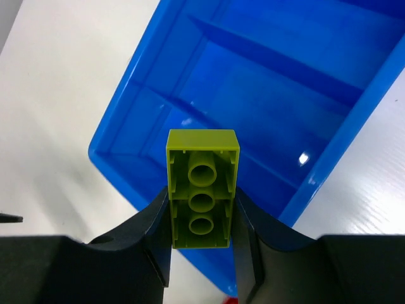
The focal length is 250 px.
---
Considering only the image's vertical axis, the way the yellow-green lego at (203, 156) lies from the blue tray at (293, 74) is down.
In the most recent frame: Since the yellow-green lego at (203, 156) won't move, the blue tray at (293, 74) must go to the left in the image to meet it.
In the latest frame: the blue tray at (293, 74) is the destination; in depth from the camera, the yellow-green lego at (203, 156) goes farther
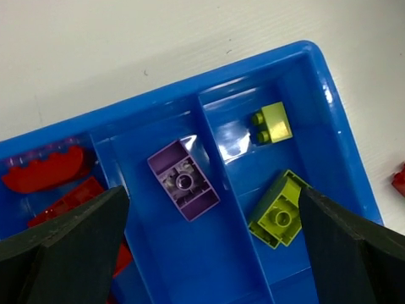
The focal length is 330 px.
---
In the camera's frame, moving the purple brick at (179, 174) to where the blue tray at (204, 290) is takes 2 cm to the right, 11 cm down and 4 cm forward.
